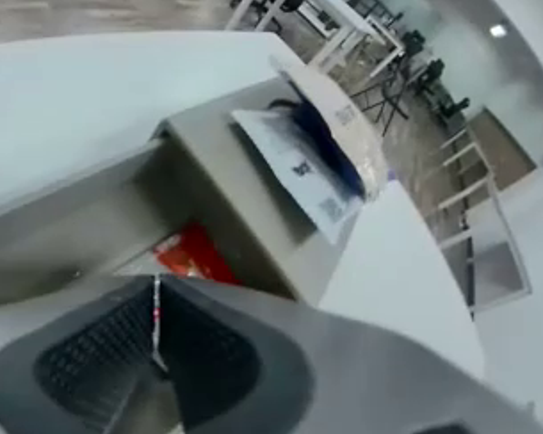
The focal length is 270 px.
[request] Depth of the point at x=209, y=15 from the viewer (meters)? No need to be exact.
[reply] 1.87m.
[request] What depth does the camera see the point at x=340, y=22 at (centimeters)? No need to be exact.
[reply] 153cm.
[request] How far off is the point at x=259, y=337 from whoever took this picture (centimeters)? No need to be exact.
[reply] 9cm.
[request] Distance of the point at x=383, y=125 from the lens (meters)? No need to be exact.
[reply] 3.24m.
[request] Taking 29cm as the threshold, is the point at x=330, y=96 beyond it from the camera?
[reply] No.
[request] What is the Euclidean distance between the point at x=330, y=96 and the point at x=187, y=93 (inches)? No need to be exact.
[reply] 5in.
